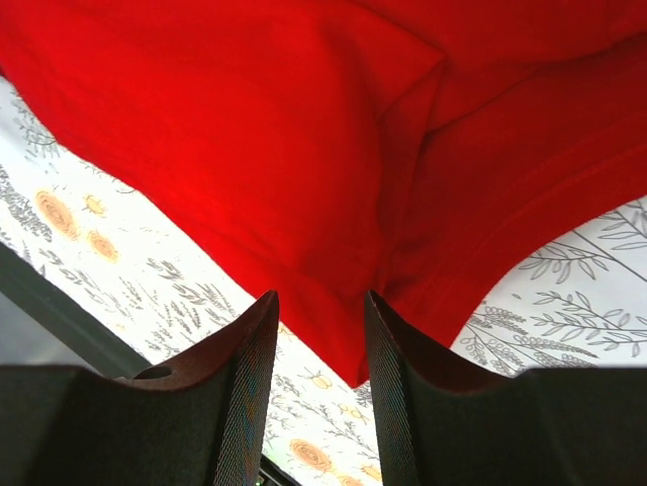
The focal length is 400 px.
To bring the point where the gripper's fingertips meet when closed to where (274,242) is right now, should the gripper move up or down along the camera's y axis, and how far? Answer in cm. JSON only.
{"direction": "up", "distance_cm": 2.1}

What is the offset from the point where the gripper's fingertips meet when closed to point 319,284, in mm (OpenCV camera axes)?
(0, -4, 12)

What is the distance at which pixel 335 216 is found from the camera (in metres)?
0.138

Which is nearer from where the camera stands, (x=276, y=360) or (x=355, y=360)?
(x=355, y=360)

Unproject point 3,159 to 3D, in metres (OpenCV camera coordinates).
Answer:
(-0.219, -0.060, 0.269)

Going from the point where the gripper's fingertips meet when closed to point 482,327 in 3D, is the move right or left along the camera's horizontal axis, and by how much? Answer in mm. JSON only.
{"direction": "right", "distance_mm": 67}

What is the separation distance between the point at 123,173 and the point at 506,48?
6.32 inches

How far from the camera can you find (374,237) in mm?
138

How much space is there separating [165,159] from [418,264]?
0.365 ft

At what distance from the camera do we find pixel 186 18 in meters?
0.124

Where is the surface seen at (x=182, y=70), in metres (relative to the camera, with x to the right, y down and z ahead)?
(-0.049, -0.062, 0.137)

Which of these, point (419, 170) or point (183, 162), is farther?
point (183, 162)

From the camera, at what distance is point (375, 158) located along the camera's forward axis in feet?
0.395

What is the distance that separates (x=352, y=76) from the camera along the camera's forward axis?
4.41 inches

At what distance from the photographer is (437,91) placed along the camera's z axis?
11.4 centimetres

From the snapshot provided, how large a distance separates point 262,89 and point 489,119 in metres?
0.070

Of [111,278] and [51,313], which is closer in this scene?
[111,278]

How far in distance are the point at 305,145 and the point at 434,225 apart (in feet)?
0.176

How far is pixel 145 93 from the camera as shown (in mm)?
149

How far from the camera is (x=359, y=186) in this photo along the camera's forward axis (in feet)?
0.417

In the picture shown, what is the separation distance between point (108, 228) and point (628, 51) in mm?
270

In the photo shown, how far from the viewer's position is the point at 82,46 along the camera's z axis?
0.148m

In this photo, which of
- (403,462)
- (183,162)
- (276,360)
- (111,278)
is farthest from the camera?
(111,278)

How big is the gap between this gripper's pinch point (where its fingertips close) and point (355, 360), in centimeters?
4.7

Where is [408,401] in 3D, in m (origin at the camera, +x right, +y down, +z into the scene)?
(0.015, 0.027, 0.069)

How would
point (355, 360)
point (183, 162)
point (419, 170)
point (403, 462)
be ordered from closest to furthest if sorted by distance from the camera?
point (403, 462), point (419, 170), point (183, 162), point (355, 360)
